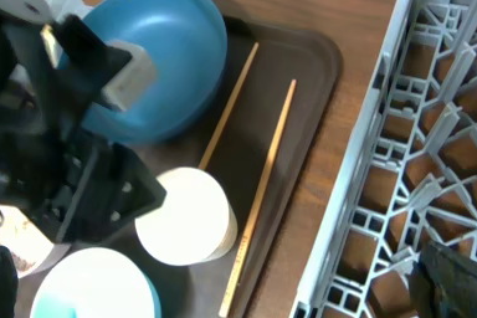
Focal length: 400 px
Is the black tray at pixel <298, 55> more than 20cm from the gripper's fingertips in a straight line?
yes
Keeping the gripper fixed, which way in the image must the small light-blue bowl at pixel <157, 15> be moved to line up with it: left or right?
right
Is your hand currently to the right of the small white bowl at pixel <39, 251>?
yes
